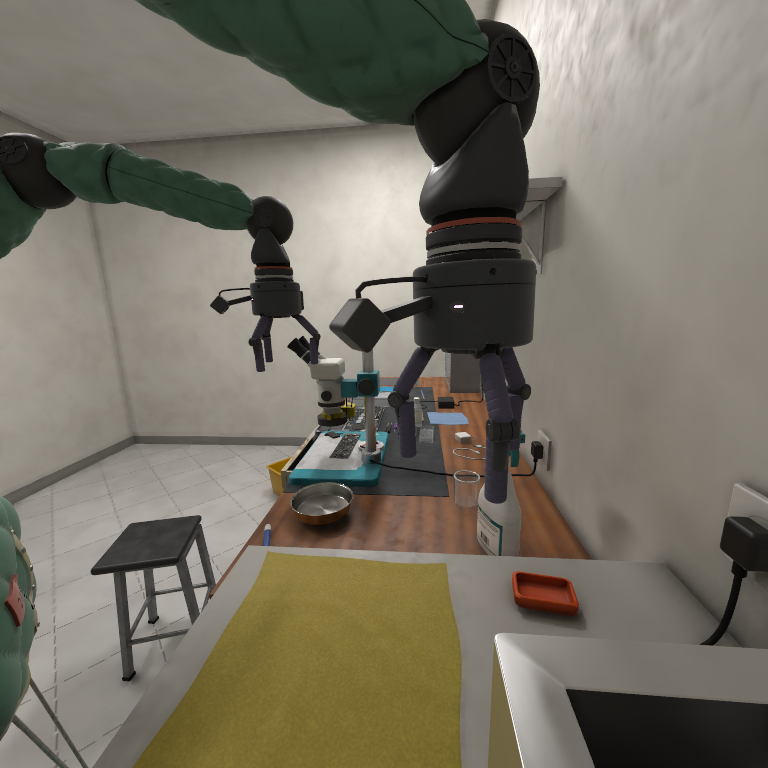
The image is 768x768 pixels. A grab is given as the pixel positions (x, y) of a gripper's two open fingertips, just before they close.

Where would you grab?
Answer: [[541, 571], [546, 626]]

